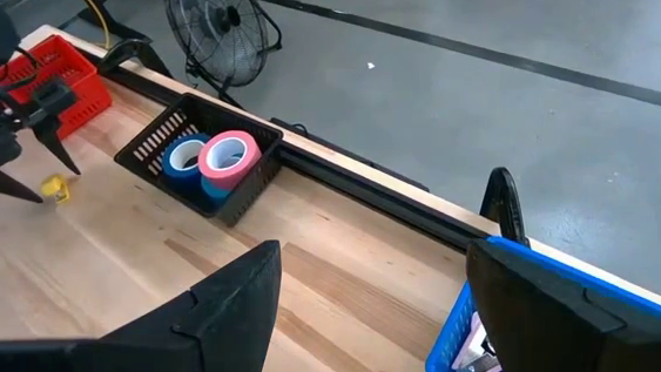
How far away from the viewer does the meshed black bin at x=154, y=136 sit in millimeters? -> 435
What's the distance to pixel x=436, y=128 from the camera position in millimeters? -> 1529
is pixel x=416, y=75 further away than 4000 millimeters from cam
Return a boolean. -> False
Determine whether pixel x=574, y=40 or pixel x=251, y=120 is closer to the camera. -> pixel x=251, y=120
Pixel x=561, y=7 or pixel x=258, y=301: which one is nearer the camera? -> pixel x=258, y=301
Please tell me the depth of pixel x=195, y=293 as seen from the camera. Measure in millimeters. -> 73
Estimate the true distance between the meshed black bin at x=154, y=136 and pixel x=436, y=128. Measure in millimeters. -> 1275
